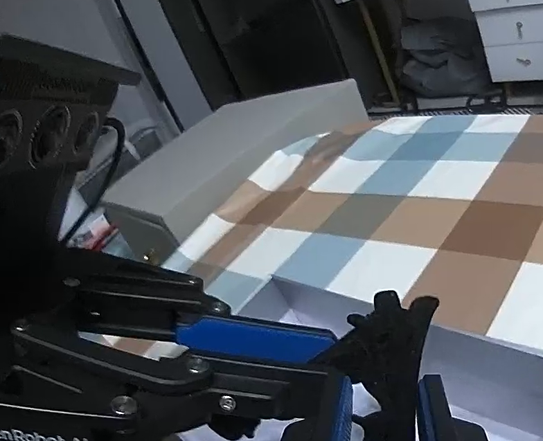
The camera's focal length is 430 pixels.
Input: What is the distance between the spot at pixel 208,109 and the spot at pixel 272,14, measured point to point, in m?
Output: 1.13 m
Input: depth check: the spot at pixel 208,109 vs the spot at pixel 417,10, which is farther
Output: the spot at pixel 208,109
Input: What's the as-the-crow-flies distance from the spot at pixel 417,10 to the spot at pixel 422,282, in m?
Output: 2.08 m
